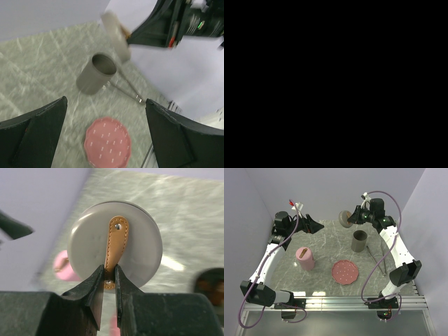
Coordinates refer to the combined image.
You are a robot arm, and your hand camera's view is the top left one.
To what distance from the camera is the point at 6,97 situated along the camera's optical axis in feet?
1.373

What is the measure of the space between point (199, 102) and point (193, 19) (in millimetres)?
687

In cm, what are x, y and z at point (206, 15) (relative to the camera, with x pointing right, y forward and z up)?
(18.3, 26.1, 13.4)

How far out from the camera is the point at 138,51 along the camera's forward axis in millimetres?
855

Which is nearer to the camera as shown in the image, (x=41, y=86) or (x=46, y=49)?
(x=41, y=86)

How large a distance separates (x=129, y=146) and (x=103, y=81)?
279 millimetres

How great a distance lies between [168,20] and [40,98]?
1.460ft

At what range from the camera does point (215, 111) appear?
76.8 centimetres

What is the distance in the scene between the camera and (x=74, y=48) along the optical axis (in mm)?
662

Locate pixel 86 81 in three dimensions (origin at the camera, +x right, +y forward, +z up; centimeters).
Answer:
(-9.3, 50.8, 1.3)

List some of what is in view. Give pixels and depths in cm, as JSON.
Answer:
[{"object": "grey cup", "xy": [94, 73], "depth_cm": 45.9}, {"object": "pink plate", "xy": [107, 142], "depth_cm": 50.9}]

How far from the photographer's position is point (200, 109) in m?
0.812

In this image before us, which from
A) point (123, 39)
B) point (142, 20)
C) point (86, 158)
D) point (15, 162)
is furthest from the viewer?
point (142, 20)

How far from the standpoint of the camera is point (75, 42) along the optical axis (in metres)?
0.686

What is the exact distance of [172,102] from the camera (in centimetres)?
87.8

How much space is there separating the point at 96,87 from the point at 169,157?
44.9 centimetres

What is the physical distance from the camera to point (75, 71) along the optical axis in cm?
59.9

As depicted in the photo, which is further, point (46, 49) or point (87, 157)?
point (46, 49)
